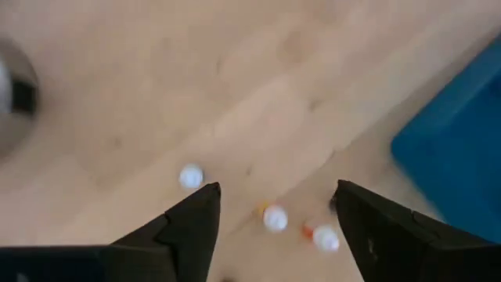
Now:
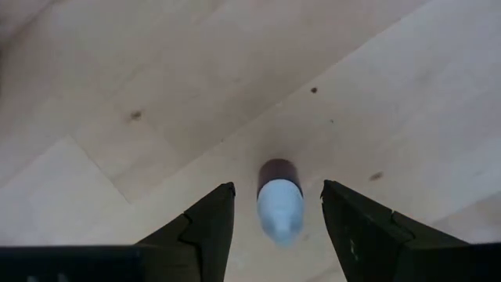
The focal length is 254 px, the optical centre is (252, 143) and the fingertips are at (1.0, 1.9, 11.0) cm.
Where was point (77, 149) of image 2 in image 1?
[74, 163]
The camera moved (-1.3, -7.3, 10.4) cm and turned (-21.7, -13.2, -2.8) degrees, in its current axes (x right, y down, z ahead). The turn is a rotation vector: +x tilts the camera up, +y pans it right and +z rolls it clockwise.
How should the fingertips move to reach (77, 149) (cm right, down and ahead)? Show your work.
Match in image 1: (74, 163)
Lens distortion: small
Without the rotation = (74, 163) rotated by (21.7, 13.2, 2.8) degrees = (146, 61)
Shift in y = 61 - 149 = -88 px
Pixels from centre = 61 - 143 = -82 px
Depth = (focal length * move down - pixels from centre * move ahead) / shift = (254 * (-7.3) - (-82) * 10.4) / (-88) = (-1854.2 - (-852.8)) / (-88) = -1001.4 / (-88) = 11.4 cm
Right of the camera = (x - centre x) * depth / focal length = (77 - 252) * 11.4 / 254 = -7.9 cm
Down from the camera = (y - centre y) * depth / focal length = (149 - 143) * 11.4 / 254 = 0.3 cm
Offset = (right, down, depth) - fingertips = (-7.9, 0.3, 11.4) - (1.0, 1.9, 11.0) = (-8.9, -1.6, 0.4) cm
Would the fingertips close on that exact spot? no
